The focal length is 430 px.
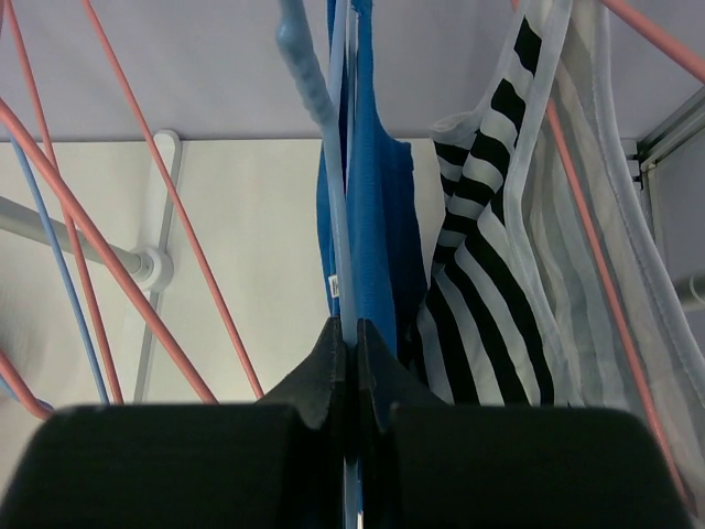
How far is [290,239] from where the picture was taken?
1.799 feet

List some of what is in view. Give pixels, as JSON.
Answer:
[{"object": "light blue hanger", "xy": [312, 98]}]

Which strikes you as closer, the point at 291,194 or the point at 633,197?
the point at 633,197

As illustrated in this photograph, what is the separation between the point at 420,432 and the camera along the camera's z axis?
0.105 feet

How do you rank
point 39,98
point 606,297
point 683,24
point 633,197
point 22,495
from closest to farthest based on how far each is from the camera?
point 22,495 < point 633,197 < point 606,297 < point 683,24 < point 39,98

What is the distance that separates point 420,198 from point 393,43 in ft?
0.634

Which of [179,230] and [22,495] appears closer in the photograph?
[22,495]

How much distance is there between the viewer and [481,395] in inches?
13.37

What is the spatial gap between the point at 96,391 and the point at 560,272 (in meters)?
0.538

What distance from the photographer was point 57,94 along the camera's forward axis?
0.501 meters

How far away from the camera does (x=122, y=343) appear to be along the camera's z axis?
51.8 cm

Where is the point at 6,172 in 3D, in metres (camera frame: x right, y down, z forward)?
(-0.499, -0.138, 0.606)

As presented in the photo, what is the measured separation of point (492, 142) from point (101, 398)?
520mm

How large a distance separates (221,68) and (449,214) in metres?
0.288

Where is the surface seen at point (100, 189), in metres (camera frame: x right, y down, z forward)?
(-0.352, -0.110, 0.587)

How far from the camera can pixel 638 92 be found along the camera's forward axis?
0.460 m

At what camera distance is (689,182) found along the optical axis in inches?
19.50

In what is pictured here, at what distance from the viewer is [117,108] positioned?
1.725ft
